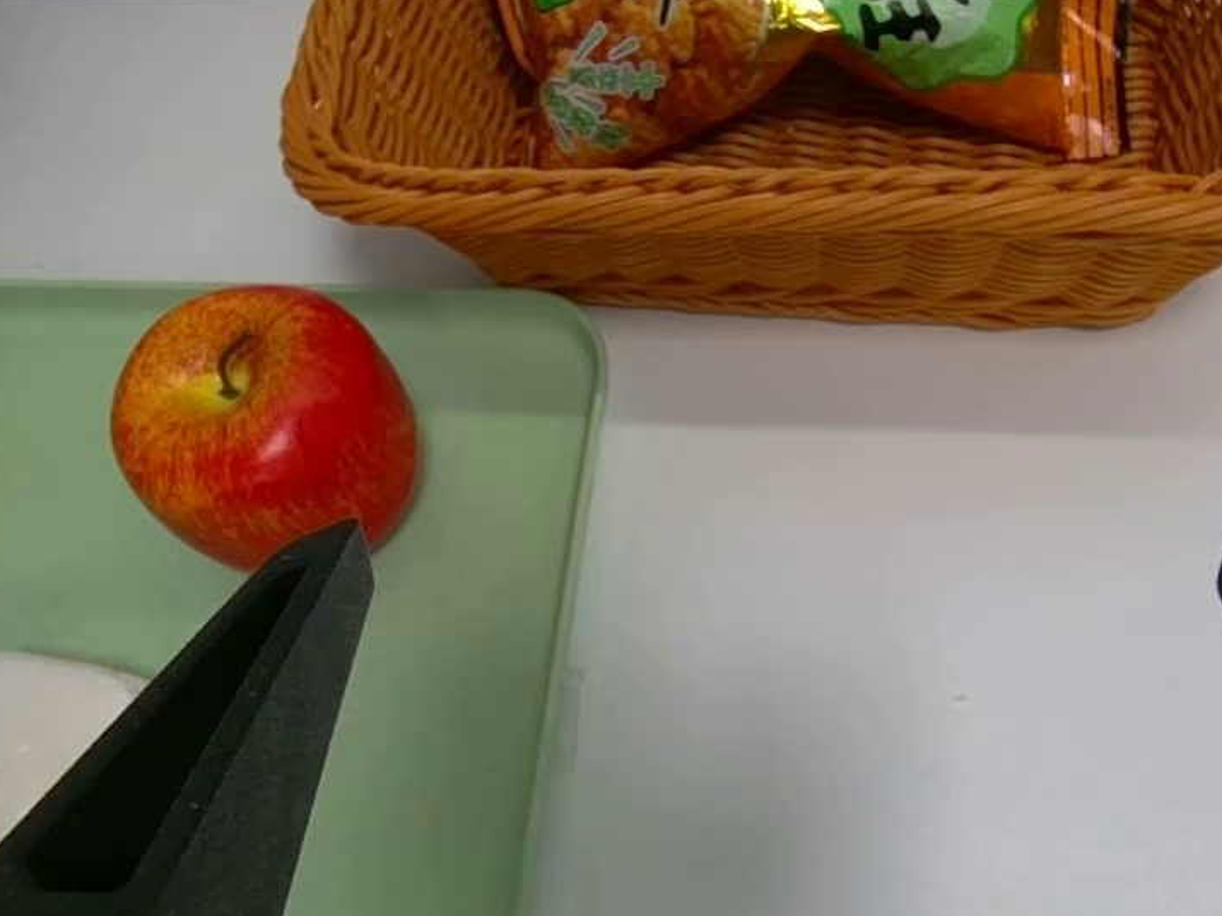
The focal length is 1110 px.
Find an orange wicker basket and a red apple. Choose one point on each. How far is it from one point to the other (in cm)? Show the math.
Orange wicker basket: at (843, 212), depth ≈ 27.3 cm
Red apple: at (265, 443), depth ≈ 28.2 cm
Gap across the image ≈ 15.6 cm
Depth gap = 28.2 - 27.3 = 0.9 cm
Distance = √(gap across the image² + depth gap²) = √(15.6² + 0.9²) = 15.6 cm
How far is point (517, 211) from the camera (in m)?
0.283
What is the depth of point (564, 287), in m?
0.360
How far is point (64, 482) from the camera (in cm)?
36.4
